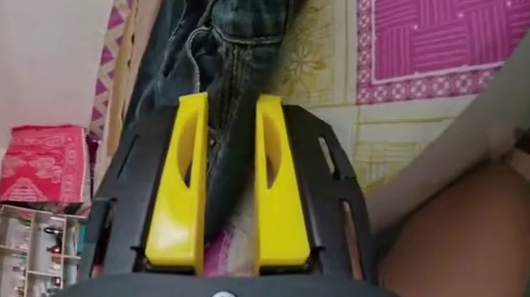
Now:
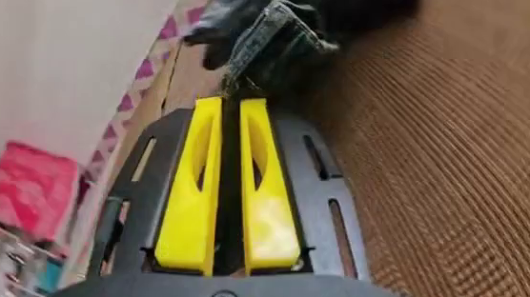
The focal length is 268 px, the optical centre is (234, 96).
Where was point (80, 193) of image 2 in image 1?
[91, 153]
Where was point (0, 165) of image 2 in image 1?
[12, 152]
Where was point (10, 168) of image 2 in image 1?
[21, 152]
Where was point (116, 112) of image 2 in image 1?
[100, 67]
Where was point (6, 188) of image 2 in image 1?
[23, 171]
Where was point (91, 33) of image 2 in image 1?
[58, 0]
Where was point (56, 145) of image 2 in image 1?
[55, 112]
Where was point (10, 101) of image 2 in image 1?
[1, 88]
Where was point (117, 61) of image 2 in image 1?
[88, 18]
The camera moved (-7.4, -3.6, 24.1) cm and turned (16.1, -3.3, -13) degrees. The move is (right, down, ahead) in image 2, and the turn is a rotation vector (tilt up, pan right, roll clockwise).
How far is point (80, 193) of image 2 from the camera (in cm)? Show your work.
Match in image 1: (91, 153)
Lens distortion: too large to triangulate
Depth ≈ 296.1 cm
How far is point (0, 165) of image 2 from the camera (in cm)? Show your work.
Match in image 1: (12, 152)
Lens distortion: too large to triangulate
Depth ≈ 249.2 cm
